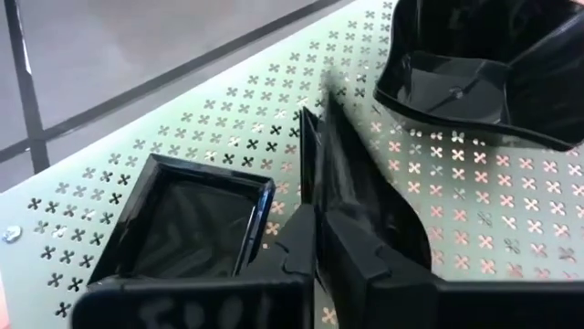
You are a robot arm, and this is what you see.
For this photo, is point (412, 55) or the square black dish @ (178, 219) closer to the camera?
A) point (412, 55) B) the square black dish @ (178, 219)
=> B
Which one is more in the foreground, point (235, 50) or point (329, 214)?
A) point (329, 214) B) point (235, 50)
=> A
What distance separates point (393, 190) from the camera?
A) 10.6 in B) 5.8 in
=> B
Point (143, 142) — depth?
A) 4.7 in B) 6.9 in C) 10.2 in
=> B
